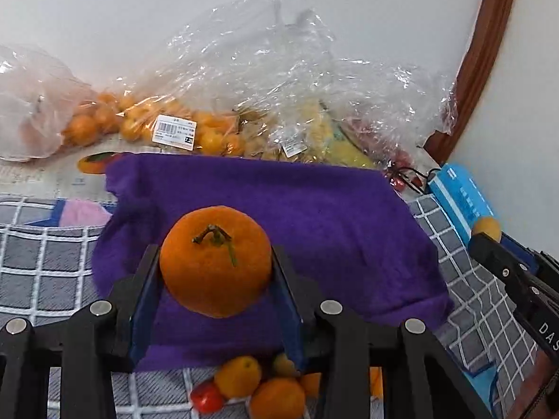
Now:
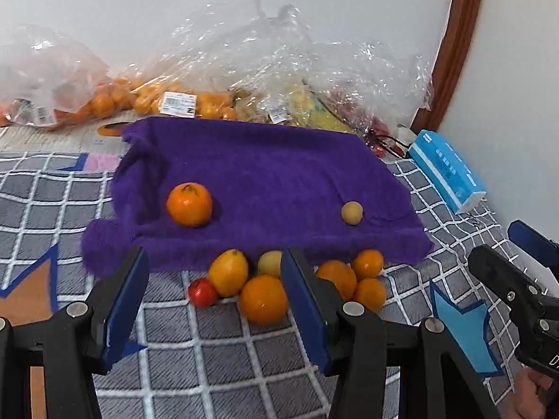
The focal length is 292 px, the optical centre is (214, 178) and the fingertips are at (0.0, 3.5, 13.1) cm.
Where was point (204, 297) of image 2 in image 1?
[210, 406]
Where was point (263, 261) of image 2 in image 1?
[278, 362]
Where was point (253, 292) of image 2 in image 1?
[266, 396]
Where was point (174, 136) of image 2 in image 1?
[170, 178]
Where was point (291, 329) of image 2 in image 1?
out of view
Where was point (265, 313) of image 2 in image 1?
[278, 417]
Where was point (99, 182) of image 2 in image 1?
[79, 243]
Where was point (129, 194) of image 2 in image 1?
[114, 267]
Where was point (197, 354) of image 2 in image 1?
out of view
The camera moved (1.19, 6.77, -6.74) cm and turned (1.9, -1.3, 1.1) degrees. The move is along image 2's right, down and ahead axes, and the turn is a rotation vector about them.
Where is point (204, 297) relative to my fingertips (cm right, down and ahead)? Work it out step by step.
In image 1: (210, 406)
Lens distortion: too large to triangulate
Estimated depth: about 21.7 cm
Right of the camera: about -0.8 cm
Down from the camera: about 9.3 cm
Offset = (right, down, depth) - fingertips = (-0.8, 9.3, 21.7) - (0.0, 3.5, 13.1) = (-0.8, 5.8, 8.6) cm
Between the fingers? no
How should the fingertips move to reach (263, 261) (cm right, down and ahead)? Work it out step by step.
In image 1: (278, 362)
Lens distortion: too large to triangulate
Estimated depth: about 23.9 cm
Right of the camera: about 4.1 cm
Down from the camera: about 7.0 cm
Offset = (right, down, depth) - fingertips = (4.1, 7.0, 23.9) - (0.0, 3.5, 13.1) = (4.1, 3.5, 10.8) cm
Between the fingers? no
